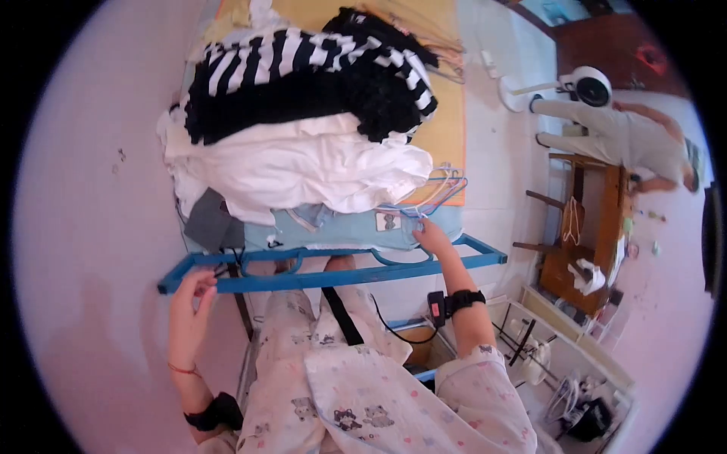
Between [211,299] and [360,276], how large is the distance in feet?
1.35

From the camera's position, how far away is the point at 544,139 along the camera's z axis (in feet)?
4.88

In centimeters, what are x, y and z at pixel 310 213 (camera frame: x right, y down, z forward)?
(-17.4, -8.7, 71.6)

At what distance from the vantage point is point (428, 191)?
83.4 centimetres

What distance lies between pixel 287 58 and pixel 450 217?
75.2 cm

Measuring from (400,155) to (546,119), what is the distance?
1907 mm

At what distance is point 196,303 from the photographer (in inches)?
9.90

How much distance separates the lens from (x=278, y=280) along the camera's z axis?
56.1 centimetres

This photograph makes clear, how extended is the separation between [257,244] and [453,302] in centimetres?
62.1

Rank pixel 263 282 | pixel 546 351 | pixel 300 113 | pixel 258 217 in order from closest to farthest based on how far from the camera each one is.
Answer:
pixel 300 113
pixel 263 282
pixel 258 217
pixel 546 351

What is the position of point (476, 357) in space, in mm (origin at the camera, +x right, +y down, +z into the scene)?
(162, 170, 281)

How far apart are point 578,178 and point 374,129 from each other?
2525 mm

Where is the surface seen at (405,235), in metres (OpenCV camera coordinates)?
(0.142, -0.019, 0.813)

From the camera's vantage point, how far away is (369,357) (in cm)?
31.7

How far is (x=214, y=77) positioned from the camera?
15.35 inches

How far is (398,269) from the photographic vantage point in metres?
0.67

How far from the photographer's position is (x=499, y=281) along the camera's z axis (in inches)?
73.89

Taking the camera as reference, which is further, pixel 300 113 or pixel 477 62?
pixel 477 62

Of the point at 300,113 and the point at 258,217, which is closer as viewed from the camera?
the point at 300,113

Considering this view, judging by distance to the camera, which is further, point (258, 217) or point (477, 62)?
point (477, 62)

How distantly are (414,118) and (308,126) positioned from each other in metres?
0.30

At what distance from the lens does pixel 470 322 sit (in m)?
0.36

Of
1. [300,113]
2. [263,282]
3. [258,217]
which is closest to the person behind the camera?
[300,113]
